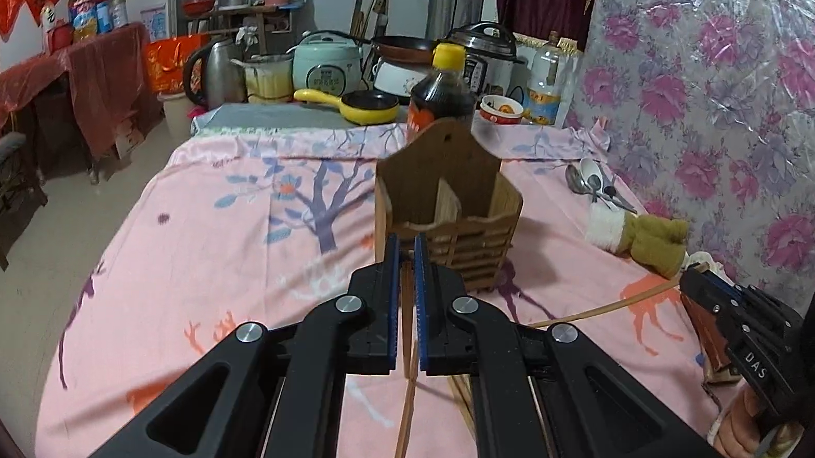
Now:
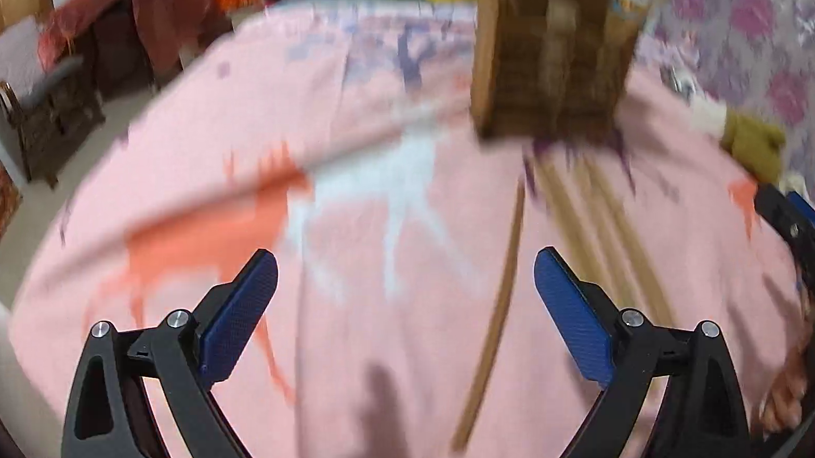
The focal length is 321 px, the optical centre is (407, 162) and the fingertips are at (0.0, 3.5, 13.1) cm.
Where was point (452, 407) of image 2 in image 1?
out of view
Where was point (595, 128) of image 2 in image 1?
[485, 279]
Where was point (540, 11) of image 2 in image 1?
[432, 194]
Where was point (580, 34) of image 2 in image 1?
[463, 225]
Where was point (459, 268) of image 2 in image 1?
[371, 416]
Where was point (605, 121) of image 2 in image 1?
[495, 269]
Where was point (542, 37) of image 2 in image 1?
[428, 234]
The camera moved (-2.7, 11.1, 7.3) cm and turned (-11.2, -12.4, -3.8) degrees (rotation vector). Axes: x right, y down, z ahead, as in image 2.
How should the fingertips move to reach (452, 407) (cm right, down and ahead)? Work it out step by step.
Match in image 1: out of view, so can't triangulate
Depth ≈ 12.7 cm
Right of the camera ≈ 2.3 cm
Down from the camera ≈ 12.6 cm
From the fingertips = (right, down, depth) - fingertips = (2.3, 12.6, 12.7) - (0.0, 3.5, 13.1) = (2.3, 9.1, -0.4) cm
Between the fingers? no
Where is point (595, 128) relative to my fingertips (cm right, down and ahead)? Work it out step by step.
Match in image 1: (485, 279)
Lens distortion: too large to triangulate
Depth ≈ 28.0 cm
Right of the camera ≈ 18.9 cm
Down from the camera ≈ -3.4 cm
From the fingertips = (right, down, depth) - fingertips = (18.9, -3.4, 28.0) - (0.0, 3.5, 13.1) = (18.9, -6.9, 14.9) cm
Between the fingers? no
